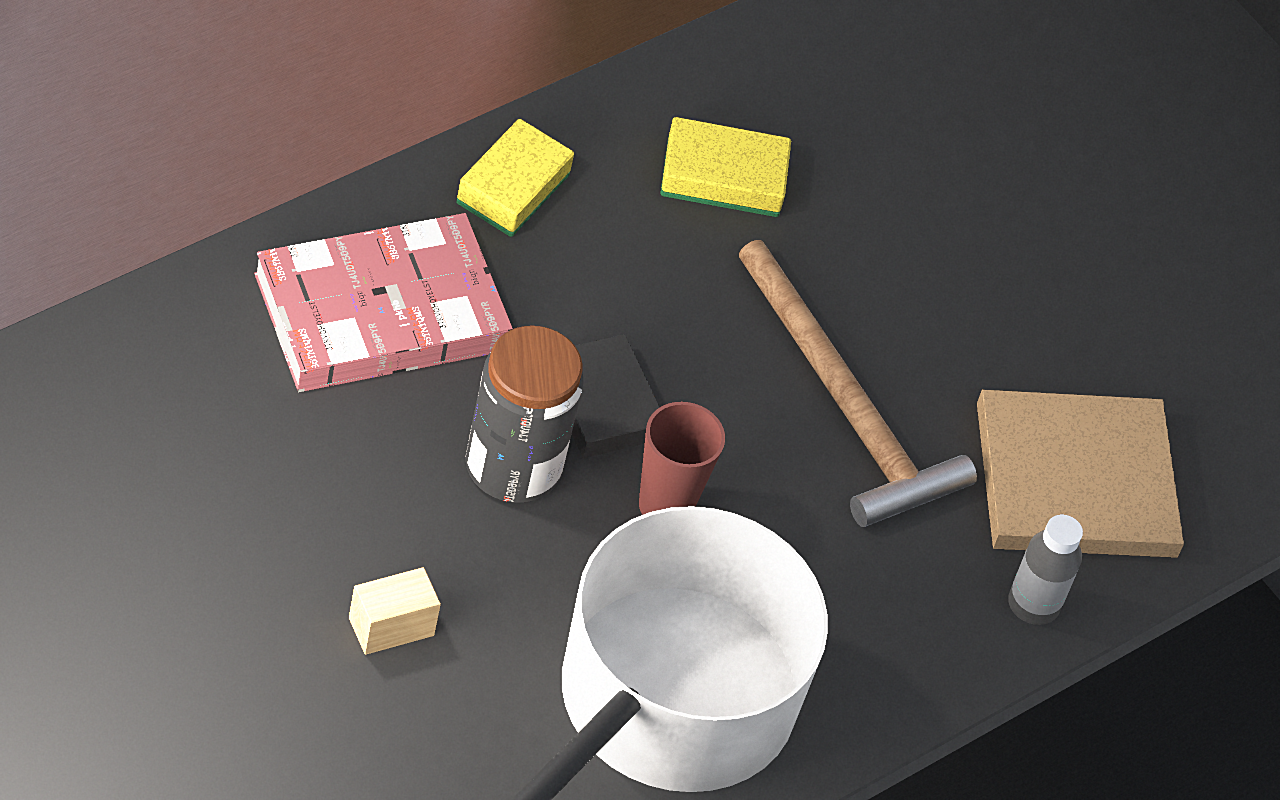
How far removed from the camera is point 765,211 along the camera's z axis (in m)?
3.70

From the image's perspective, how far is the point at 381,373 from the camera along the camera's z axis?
3535mm

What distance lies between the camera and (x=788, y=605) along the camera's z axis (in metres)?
3.40

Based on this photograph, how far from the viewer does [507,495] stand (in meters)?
3.47

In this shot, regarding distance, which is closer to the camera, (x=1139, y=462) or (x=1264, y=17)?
(x=1139, y=462)

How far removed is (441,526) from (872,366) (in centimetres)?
42.2

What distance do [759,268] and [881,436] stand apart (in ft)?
0.65

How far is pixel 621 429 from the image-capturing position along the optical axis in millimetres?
3514

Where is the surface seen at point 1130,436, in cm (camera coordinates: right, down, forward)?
(42.0, 3.1, 359.3)

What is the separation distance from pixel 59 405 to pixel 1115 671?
1239mm

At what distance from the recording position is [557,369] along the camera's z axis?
3.38m

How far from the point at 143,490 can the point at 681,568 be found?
1.459 feet

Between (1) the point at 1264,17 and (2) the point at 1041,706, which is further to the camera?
(2) the point at 1041,706

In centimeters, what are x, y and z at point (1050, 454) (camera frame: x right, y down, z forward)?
(34.9, 4.6, 356.9)

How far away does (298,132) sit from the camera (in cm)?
445.7

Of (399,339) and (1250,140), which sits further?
(1250,140)

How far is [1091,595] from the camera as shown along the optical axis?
3.52 m

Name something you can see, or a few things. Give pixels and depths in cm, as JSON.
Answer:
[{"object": "pot", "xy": [687, 652], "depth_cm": 341.7}, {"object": "cup", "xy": [678, 455], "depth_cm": 348.6}]
